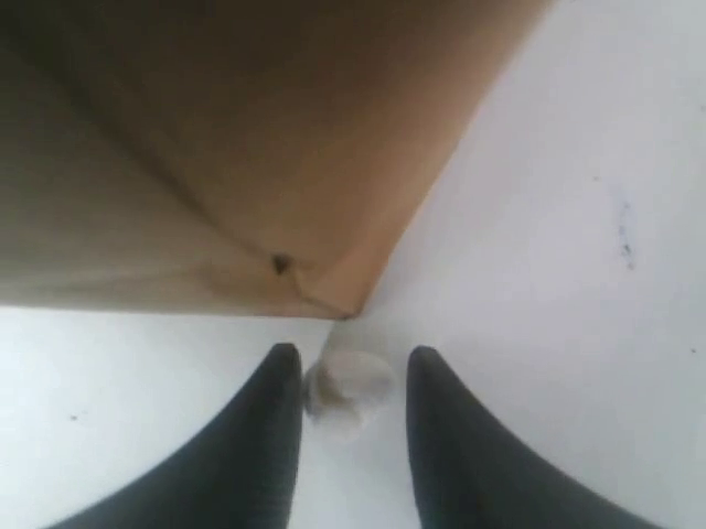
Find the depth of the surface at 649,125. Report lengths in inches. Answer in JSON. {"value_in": 5.3}
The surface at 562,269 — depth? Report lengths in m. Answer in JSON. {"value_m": 0.133}
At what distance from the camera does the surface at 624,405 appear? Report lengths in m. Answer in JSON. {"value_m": 0.130}
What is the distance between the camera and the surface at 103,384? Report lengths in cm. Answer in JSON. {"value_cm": 13.4}
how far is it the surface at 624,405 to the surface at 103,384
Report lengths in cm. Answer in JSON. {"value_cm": 12.6}
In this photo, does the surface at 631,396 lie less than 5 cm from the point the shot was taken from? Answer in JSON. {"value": false}
